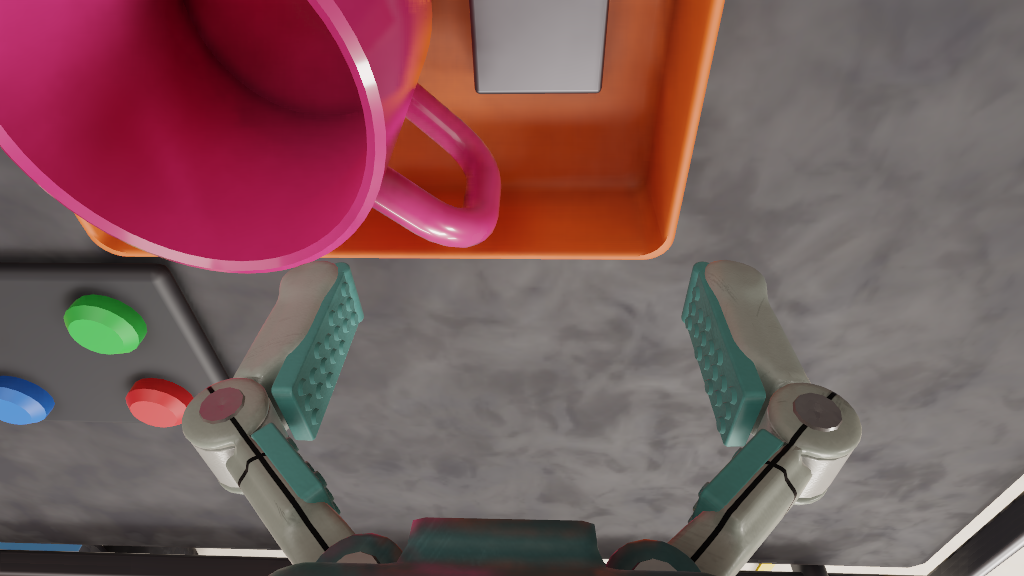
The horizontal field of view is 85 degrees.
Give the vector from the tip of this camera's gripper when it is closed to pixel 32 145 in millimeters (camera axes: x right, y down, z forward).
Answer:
(-108, -31, 4)

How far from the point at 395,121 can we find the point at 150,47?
0.09 m

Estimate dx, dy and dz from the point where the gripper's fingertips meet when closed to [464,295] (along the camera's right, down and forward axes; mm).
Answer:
(-27, 4, 172)

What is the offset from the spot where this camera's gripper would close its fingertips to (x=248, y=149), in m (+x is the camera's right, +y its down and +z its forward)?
(-0.084, -0.043, 0.055)

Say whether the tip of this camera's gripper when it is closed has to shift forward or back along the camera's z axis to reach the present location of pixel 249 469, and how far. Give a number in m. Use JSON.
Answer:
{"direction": "back", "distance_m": 0.038}

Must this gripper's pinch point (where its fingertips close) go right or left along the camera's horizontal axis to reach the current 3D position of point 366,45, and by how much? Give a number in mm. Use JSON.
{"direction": "left", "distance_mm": 30}

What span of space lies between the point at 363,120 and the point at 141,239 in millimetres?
79

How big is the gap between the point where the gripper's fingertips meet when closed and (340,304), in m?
0.04

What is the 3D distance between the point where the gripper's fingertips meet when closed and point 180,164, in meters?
0.11

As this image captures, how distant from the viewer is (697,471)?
15.58 inches

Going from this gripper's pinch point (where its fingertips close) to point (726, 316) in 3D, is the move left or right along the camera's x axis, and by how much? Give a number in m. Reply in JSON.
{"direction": "right", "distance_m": 0.037}

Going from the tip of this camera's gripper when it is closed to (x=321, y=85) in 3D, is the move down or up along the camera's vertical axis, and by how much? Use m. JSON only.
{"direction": "up", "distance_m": 0.069}

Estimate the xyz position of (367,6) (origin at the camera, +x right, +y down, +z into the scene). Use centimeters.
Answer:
(-2.9, -5.7, 11.3)

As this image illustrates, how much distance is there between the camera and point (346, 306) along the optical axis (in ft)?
0.38

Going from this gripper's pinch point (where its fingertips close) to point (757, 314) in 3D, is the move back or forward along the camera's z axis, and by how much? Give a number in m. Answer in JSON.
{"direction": "back", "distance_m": 0.020}

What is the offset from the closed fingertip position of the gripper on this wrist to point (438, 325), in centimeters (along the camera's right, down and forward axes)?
(-4.2, 2.1, 18.7)

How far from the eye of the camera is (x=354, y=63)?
10.5 cm

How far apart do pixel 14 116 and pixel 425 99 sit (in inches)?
3.95

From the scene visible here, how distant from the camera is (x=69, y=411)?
13.92 inches

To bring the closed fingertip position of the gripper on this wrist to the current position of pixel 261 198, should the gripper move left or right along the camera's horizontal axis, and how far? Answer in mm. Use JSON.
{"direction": "left", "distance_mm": 74}
